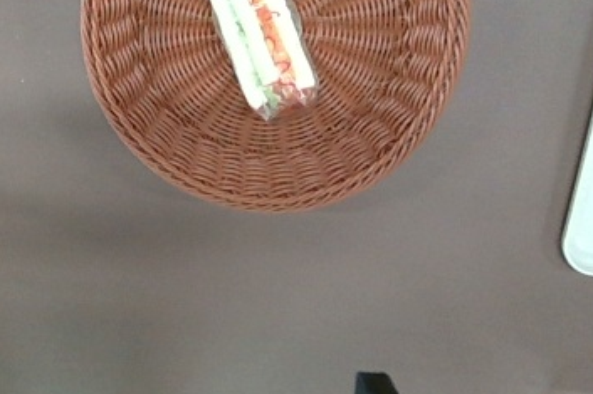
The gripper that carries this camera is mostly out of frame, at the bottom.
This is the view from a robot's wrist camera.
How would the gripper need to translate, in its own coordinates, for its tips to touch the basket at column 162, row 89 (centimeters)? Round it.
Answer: left: 3, up: 6 and forward: 41
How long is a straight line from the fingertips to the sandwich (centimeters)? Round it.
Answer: 33
